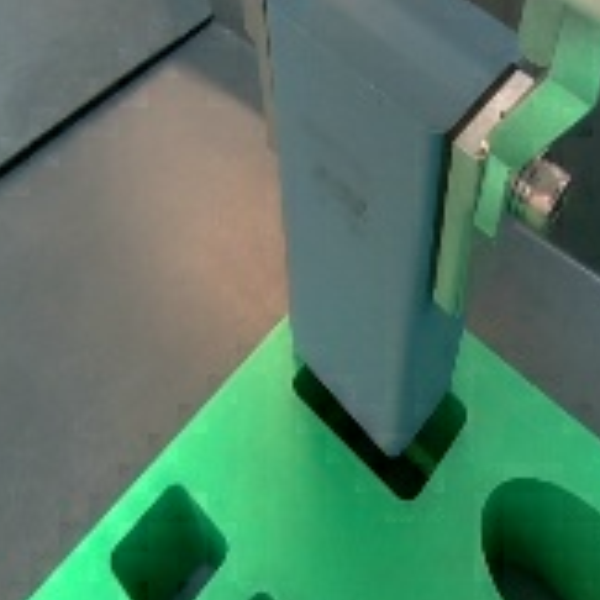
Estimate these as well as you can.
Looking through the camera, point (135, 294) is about 0.29 m away.
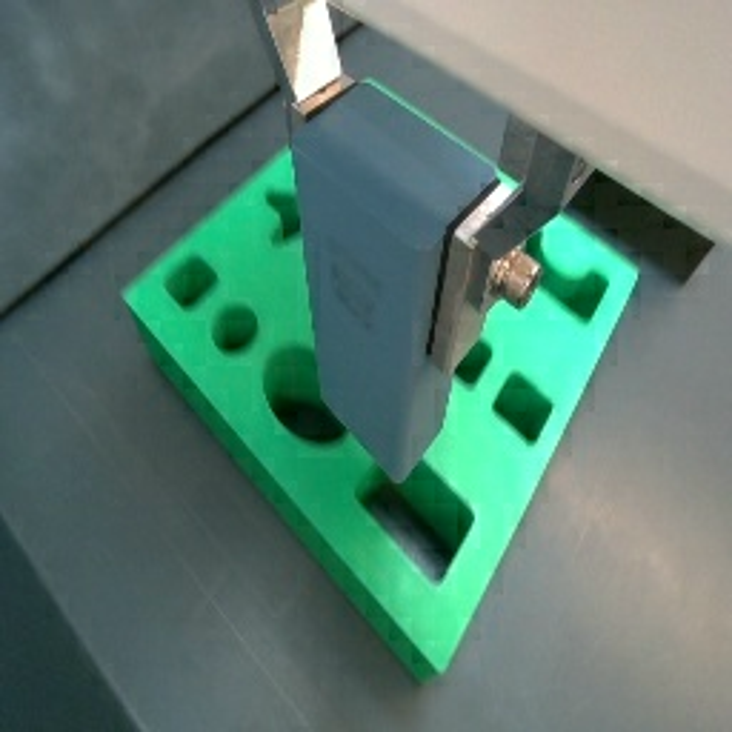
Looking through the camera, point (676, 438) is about 0.29 m away.
